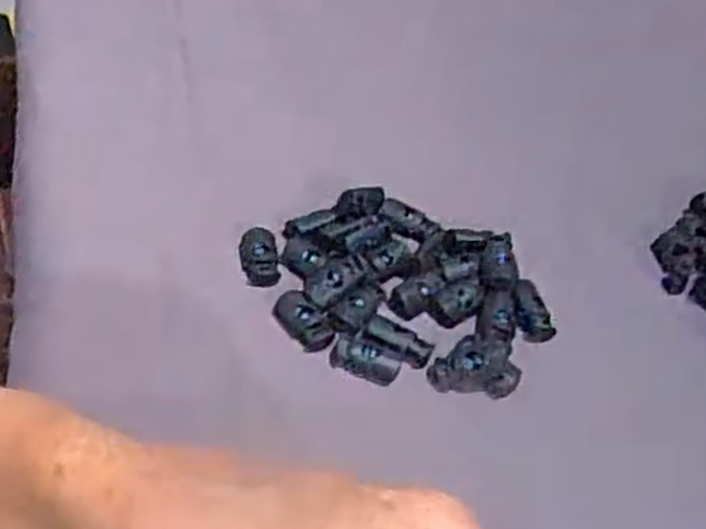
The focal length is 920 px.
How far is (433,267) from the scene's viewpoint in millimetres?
410

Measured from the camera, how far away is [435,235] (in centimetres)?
42.5

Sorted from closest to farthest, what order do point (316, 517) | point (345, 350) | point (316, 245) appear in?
point (316, 517) < point (345, 350) < point (316, 245)

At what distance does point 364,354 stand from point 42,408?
161 mm

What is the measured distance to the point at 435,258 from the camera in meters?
0.412

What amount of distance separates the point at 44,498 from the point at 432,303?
8.40 inches

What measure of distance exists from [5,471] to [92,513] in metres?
0.029

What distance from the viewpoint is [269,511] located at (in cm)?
19.8

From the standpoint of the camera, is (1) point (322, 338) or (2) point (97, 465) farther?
(1) point (322, 338)

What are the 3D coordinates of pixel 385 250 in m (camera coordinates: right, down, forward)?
(0.014, -0.006, 0.411)

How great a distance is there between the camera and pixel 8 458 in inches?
8.53

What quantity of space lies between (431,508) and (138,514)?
65 mm

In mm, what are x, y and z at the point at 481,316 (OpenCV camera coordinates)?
(54, 22, 391)

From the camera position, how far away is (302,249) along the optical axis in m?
0.406

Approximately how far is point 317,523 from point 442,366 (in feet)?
0.581

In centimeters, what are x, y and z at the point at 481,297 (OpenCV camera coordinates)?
(5.4, 1.4, 39.5)

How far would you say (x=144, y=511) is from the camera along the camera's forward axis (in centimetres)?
19.8

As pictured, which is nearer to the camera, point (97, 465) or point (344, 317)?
point (97, 465)

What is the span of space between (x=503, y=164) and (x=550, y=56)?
15.2cm

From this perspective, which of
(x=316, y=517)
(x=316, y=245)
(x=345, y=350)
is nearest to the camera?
(x=316, y=517)

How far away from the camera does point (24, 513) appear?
21.4cm

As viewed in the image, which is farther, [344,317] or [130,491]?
[344,317]

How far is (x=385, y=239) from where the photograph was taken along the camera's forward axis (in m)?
0.417
